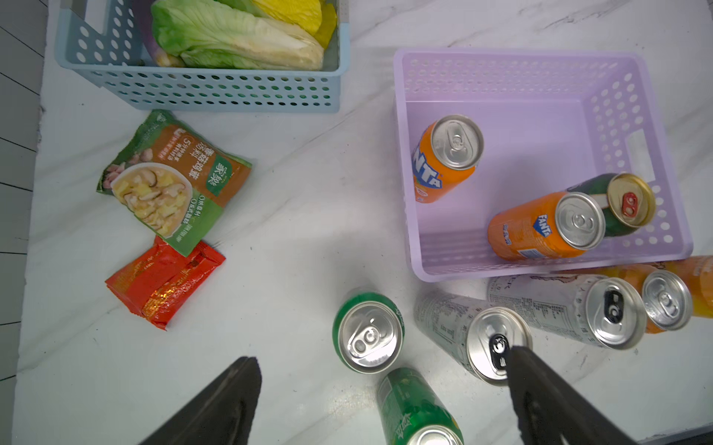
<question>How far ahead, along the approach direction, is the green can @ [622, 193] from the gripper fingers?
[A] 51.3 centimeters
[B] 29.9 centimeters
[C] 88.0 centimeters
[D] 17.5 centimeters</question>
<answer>D</answer>
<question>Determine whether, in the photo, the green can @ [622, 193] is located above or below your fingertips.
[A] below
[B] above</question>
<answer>B</answer>
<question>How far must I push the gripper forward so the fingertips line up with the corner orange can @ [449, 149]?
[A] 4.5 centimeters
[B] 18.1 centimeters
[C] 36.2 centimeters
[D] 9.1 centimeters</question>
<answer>B</answer>
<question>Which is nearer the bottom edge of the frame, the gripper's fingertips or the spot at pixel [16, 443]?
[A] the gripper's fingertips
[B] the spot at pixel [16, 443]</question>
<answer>B</answer>
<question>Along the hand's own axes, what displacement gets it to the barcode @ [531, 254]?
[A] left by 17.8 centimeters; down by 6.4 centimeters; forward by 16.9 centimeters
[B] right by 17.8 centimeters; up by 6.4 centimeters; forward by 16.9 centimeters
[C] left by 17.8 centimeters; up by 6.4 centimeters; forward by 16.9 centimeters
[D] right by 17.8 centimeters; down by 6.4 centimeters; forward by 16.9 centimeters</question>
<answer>D</answer>
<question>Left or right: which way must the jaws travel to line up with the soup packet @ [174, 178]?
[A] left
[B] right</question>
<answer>A</answer>
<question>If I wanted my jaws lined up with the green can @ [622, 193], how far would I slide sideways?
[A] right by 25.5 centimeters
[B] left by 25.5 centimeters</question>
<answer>A</answer>
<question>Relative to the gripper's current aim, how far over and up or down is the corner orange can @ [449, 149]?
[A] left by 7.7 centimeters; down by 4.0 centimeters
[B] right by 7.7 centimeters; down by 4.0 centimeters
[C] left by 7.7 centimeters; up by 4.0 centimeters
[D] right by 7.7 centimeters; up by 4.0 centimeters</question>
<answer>D</answer>
